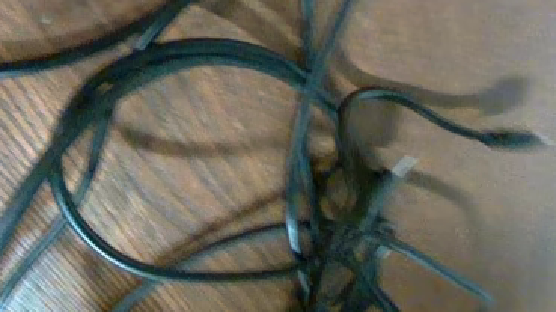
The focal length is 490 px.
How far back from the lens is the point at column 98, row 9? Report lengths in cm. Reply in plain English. The camera sees the point at column 98, row 9 at a depth of 11.3 cm.
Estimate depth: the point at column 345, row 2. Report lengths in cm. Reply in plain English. Looking through the camera, the point at column 345, row 2 is about 14.5 cm away.
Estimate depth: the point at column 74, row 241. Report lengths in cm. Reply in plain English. The depth of the point at column 74, row 241 is 13.3 cm.
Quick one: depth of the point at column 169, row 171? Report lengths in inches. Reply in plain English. The point at column 169, row 171 is at a depth of 5.5 in.
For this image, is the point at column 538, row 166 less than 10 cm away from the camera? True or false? false
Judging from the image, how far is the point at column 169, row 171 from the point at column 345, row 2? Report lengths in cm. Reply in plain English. The distance of the point at column 169, row 171 from the point at column 345, row 2 is about 7.0 cm.
